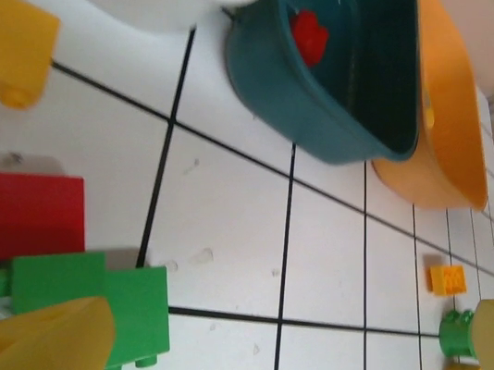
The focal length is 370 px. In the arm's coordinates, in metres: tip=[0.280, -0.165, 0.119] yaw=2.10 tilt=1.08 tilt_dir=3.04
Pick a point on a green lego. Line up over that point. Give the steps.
Green lego: at (39, 282)
Spot straight below the gripper: (127, 314)
Error right in the picture ≈ -0.039 m
Error up in the picture ≈ 0.010 m
Picture right, in the arm's axes = (cos(yaw), sin(yaw)) = (cos(2.10), sin(2.10)) = (-0.505, 0.863)
Picture up, in the arm's axes = (-sin(yaw), cos(yaw)) = (-0.863, -0.505)
Move = error right · picture right + error up · picture up = -0.039 · (-0.505, 0.863) + 0.010 · (-0.863, -0.505) = (0.011, -0.039) m
New position = tip + move = (0.280, -0.165) + (0.011, -0.039) = (0.291, -0.204) m
Length of the move = √(0.011² + (-0.039)²) = 0.041 m
Lined up to begin with (within 0.02 m)? 0.041 ≥ 0.02, so no
